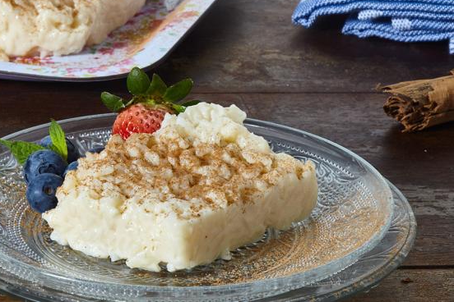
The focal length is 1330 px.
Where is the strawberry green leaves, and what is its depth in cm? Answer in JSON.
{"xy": [150, 93], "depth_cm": 63.8}
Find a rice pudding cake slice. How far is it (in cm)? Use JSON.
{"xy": [181, 192], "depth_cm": 53.4}
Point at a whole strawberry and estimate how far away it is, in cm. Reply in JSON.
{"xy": [146, 103], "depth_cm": 63.2}
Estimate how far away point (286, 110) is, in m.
0.738
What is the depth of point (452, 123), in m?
0.728
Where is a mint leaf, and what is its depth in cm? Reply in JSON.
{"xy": [19, 148], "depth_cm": 59.5}
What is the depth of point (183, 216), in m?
0.515
